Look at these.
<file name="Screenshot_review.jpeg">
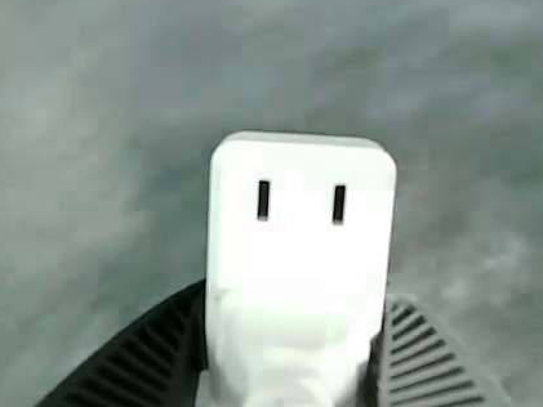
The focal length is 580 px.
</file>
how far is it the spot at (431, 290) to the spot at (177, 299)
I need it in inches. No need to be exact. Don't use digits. Two inches.
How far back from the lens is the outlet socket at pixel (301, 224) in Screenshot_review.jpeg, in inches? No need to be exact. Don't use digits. Four inches.
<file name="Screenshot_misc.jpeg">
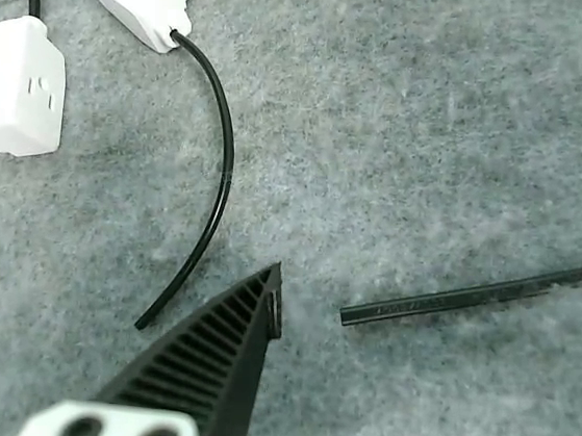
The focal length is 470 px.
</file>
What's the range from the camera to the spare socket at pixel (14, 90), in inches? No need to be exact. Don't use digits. Seven inches.
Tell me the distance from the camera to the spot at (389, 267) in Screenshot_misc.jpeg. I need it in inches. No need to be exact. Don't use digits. Six inches.
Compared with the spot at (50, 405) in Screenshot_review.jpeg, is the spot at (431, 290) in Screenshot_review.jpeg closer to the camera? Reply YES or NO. NO.
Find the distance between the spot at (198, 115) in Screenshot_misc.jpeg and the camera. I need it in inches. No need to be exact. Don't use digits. Seven inches.
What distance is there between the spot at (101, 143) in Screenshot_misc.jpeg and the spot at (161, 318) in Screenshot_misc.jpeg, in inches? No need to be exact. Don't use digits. Three inches.
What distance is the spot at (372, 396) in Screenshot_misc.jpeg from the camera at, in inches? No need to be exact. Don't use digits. Five inches.
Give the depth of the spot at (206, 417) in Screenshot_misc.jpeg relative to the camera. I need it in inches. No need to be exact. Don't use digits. Three inches.
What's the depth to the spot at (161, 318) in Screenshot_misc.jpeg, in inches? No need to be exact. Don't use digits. Six inches.
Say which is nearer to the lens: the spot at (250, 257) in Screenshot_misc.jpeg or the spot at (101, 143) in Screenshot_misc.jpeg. The spot at (250, 257) in Screenshot_misc.jpeg.
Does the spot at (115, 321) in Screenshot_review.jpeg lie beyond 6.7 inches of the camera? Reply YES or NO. NO.
